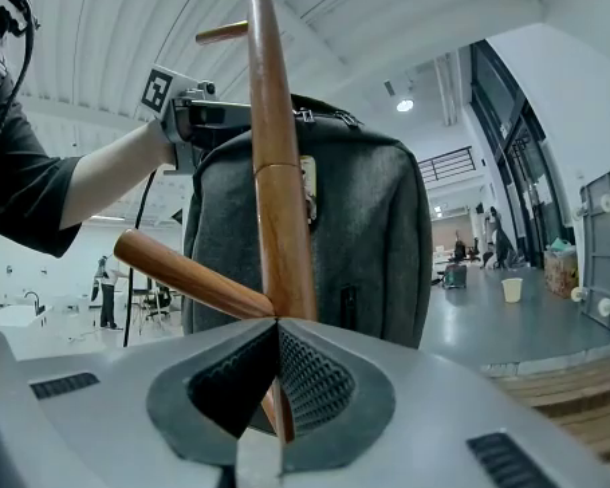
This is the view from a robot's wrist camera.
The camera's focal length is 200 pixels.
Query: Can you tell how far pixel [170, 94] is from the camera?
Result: ~186 mm.
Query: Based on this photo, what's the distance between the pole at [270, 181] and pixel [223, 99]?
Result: ~2353 mm.
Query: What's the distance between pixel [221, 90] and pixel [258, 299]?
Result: ~2317 mm.
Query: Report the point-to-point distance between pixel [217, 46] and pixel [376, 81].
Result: ~1437 mm.
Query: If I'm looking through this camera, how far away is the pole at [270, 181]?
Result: ~131 mm.
